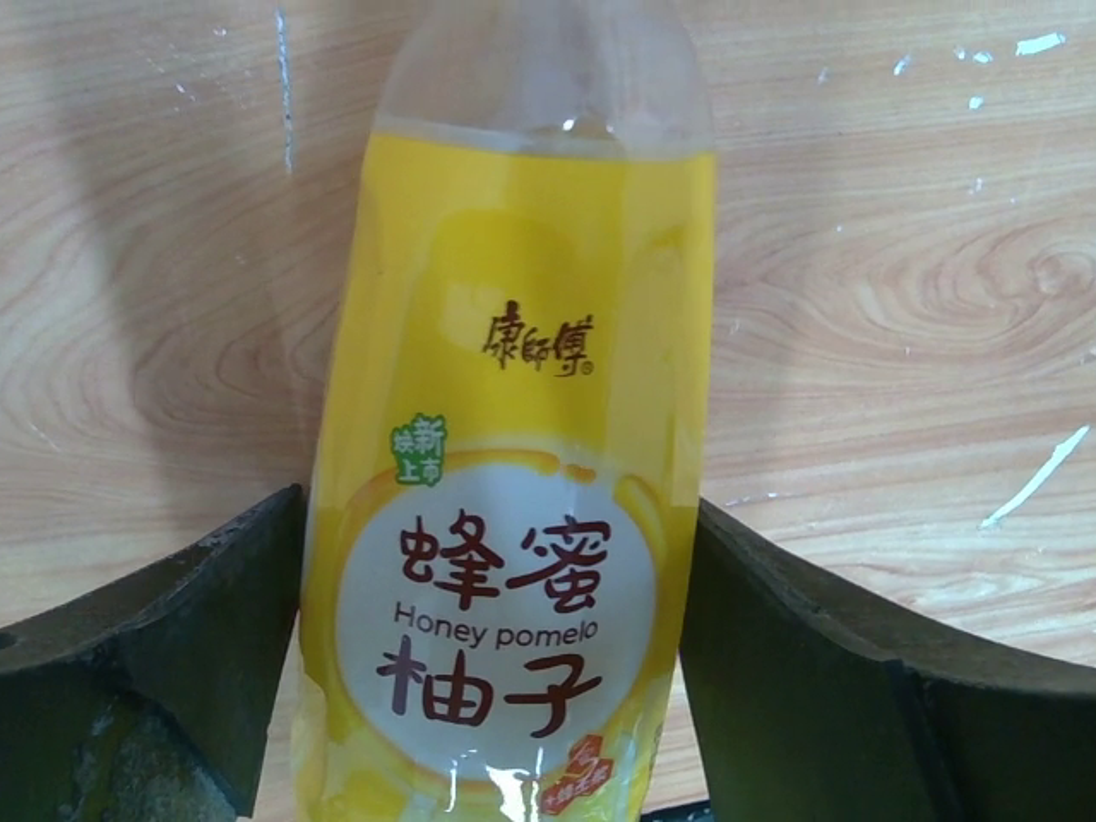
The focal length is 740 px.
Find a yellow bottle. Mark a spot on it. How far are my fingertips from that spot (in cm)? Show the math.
Where the fingertips would meet: pixel (484, 504), depth: about 14.9 cm
Yellow bottle: pixel (506, 480), depth: about 10.7 cm
Ahead = object depth - fingertip depth = 10.7 - 14.9 = -4.2 cm
Right of the fingertips: about 0.4 cm
Down from the fingertips: about -0.8 cm
Total distance = sqrt(ahead^2 + right^2 + down^2) = sqrt((-4.2)^2 + 0.4^2 + (-0.8)^2) = 4.3 cm
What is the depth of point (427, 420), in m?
0.11
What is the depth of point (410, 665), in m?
0.11
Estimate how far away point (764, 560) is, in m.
0.11
